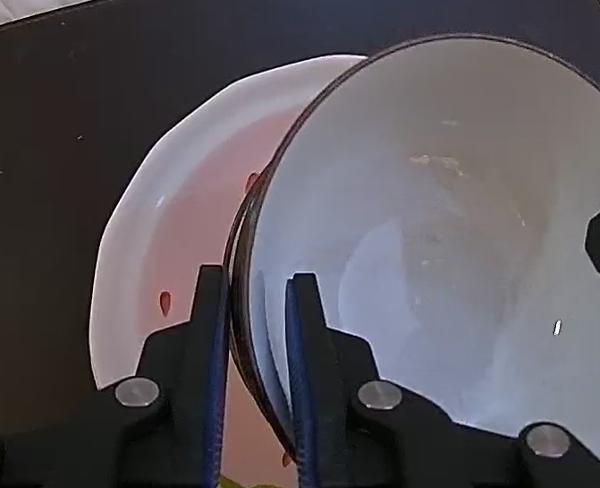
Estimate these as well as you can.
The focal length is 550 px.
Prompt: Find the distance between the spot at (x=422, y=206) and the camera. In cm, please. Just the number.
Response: 15.3

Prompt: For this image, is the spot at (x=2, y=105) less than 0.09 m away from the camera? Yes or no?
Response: no

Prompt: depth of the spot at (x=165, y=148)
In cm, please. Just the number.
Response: 18.6

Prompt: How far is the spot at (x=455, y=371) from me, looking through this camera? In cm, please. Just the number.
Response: 15.6

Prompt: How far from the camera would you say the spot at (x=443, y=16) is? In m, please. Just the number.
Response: 0.262

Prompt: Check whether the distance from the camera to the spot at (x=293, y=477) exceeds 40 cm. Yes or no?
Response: no

